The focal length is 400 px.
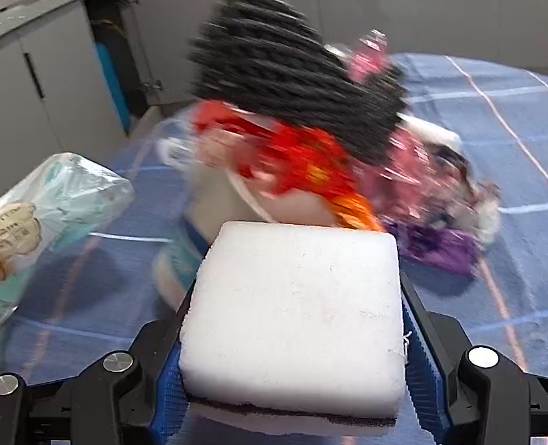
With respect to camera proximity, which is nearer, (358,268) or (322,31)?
(358,268)

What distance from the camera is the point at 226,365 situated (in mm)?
86

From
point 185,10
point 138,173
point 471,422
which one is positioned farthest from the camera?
point 185,10

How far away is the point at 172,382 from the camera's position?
3.23 inches

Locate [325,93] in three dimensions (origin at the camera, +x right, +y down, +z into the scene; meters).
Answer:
(0.021, -0.052, 0.157)

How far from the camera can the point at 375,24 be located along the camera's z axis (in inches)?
61.21

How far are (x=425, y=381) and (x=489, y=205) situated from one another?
0.562 feet

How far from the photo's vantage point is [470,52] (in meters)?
1.585

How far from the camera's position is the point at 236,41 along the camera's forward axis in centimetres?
13.8

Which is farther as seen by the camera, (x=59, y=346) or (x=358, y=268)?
(x=59, y=346)

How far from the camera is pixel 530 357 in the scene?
0.540 ft

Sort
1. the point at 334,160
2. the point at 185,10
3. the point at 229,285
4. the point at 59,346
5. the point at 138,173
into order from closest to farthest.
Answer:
the point at 229,285, the point at 334,160, the point at 59,346, the point at 138,173, the point at 185,10

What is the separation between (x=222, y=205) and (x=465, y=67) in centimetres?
39.9

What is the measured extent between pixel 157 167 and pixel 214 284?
0.276m

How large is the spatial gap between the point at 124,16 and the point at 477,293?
6.118ft

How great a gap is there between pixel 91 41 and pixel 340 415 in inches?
58.87

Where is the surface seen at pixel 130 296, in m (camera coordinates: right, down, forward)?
(-0.092, 0.049, 0.244)

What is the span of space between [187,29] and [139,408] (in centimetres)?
182.2

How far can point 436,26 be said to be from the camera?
5.001 ft

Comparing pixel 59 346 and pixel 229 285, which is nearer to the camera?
pixel 229 285

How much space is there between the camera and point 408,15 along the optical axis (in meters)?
1.504

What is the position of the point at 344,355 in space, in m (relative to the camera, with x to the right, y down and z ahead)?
(0.015, 0.030, 0.085)

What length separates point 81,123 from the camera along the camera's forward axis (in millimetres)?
1207
